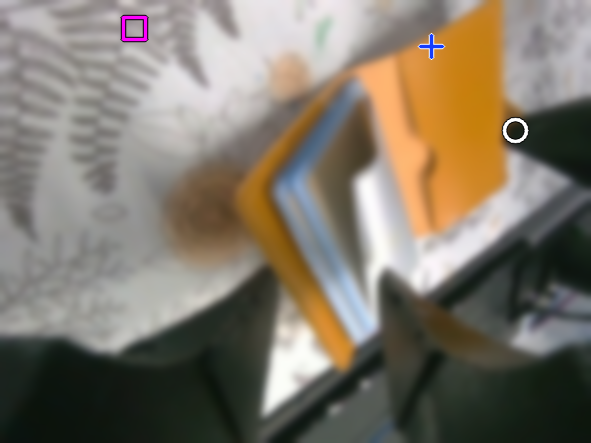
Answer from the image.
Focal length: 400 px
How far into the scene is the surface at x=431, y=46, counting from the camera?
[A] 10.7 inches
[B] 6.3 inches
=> B
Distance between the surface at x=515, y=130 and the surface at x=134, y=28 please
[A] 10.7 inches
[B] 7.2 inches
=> B
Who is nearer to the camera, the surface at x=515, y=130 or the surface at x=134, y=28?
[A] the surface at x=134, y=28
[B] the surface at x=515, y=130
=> A
